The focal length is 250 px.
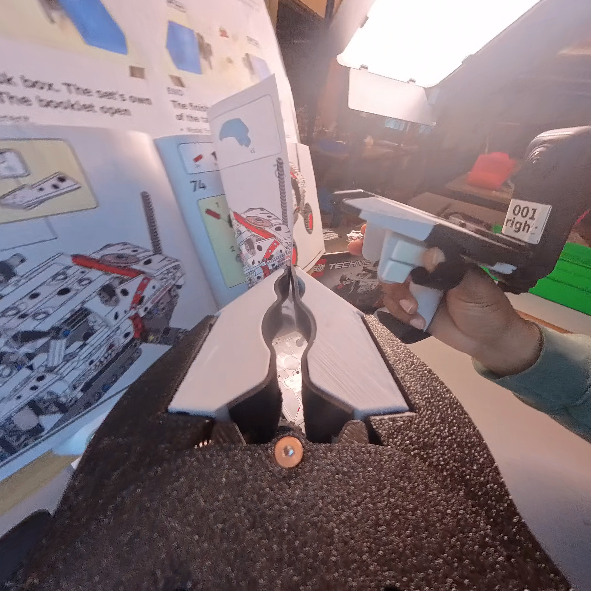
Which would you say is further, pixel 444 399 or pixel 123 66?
pixel 123 66

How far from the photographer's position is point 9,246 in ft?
0.319

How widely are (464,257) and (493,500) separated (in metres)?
0.174

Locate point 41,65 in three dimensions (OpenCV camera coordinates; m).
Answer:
(-0.110, -0.100, 0.108)

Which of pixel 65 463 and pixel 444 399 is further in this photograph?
pixel 65 463

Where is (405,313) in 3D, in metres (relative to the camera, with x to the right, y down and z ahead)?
(0.103, 0.017, 0.232)

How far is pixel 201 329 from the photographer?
9.0 centimetres

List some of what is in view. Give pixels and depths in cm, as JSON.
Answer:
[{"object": "instruction booklet", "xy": [80, 255], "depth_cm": 11.4}, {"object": "printed task sheet", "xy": [96, 80], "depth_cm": 12.3}, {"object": "black set box", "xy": [348, 281], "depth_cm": 42.5}]

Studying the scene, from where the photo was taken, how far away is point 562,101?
2313 mm

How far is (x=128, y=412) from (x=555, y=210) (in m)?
0.281

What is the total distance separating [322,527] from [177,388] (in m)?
0.048

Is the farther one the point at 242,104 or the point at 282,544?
the point at 242,104

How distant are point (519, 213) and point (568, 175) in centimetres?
3.9

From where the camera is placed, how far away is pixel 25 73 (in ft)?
0.341

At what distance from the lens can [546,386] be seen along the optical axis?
217 mm

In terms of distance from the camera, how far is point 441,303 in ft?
0.758

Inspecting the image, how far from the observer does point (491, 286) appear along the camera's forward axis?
7.89 inches

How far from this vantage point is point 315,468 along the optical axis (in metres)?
0.050
